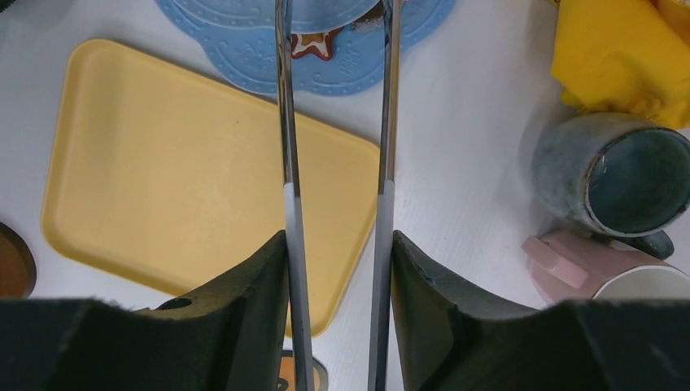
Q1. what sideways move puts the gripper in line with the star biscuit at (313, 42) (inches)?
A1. 0.9 inches to the left.

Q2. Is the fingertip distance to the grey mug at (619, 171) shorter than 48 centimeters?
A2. Yes.

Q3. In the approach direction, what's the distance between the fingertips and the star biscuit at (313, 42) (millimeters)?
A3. Still 205 millimeters.

